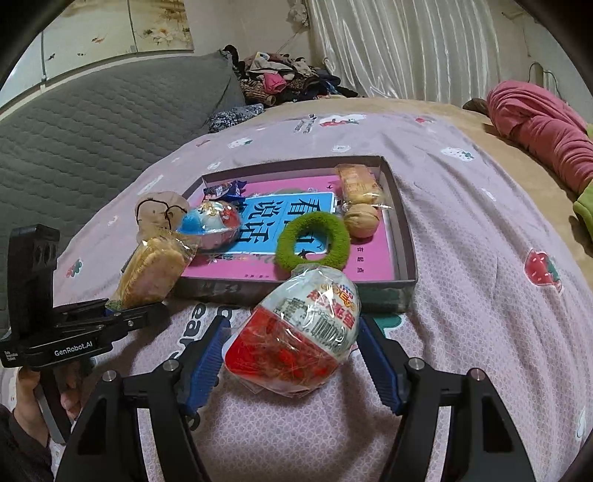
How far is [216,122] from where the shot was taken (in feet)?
3.316

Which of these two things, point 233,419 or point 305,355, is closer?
point 305,355

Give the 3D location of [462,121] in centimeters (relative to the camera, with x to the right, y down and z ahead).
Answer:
(65.1, -53.4, 57.4)

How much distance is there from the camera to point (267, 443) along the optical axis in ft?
0.324

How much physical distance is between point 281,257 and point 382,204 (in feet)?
0.398

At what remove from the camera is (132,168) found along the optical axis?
639 mm

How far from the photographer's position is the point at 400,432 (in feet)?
0.149

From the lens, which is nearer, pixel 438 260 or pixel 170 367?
pixel 170 367

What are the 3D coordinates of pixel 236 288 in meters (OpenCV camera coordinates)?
(-0.046, 0.023, 0.176)

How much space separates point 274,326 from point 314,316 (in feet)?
0.057

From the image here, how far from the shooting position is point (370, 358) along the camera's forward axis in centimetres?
9.0

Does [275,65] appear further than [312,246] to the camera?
Yes

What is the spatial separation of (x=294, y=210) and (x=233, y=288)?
0.136 meters

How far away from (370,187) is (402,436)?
0.762 ft

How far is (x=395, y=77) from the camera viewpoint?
1.551 meters

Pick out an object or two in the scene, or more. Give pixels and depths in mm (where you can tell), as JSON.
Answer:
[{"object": "blue wrapper", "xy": [225, 191], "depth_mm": 296}, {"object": "cake packet", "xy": [357, 184], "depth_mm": 241}, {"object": "blue-and-white ball", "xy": [211, 223], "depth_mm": 215}, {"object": "grey quilted pillow", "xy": [92, 122]}, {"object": "green scrunchie", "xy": [313, 238], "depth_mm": 230}, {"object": "wrapped red-and-white egg toy", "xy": [297, 330], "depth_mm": 90}]

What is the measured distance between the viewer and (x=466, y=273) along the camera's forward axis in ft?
0.507

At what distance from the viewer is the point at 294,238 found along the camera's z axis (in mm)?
217
